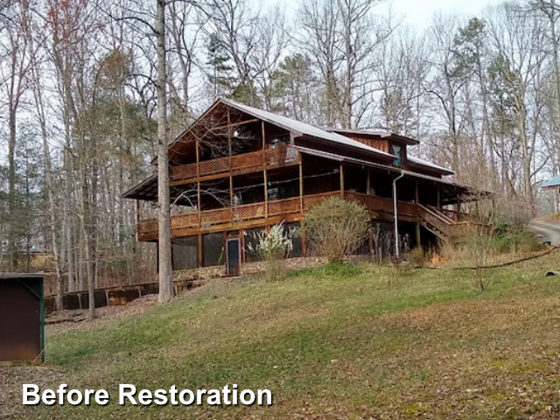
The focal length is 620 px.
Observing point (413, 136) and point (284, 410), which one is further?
point (413, 136)

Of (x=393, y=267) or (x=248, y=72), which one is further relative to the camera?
(x=248, y=72)

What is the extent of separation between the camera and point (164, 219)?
2142 centimetres

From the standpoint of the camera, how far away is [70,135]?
23719 millimetres

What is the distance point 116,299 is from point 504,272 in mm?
15493

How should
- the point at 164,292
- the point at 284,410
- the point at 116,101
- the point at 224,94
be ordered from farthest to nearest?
the point at 224,94, the point at 116,101, the point at 164,292, the point at 284,410

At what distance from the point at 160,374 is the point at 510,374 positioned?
566 cm

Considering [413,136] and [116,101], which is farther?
[413,136]

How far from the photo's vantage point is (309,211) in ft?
75.5

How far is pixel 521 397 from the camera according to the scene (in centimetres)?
620

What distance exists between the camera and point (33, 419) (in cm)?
827

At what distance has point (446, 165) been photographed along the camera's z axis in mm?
44000

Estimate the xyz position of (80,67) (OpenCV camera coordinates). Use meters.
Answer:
(-6.78, -4.84, 21.27)

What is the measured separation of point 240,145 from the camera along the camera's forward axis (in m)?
29.0

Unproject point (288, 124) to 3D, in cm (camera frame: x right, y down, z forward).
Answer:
(35, -358, 2622)

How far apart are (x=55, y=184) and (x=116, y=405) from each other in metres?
25.1

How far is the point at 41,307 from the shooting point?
12891 millimetres

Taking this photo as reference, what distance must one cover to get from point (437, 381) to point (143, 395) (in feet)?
14.1

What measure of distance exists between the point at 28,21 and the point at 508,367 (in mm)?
13268

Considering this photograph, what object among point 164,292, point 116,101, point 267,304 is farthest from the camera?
point 116,101

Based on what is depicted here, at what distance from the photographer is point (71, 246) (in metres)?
30.9

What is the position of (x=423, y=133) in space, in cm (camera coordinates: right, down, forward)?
(1040, -557, 4541)

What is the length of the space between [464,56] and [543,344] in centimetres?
4041
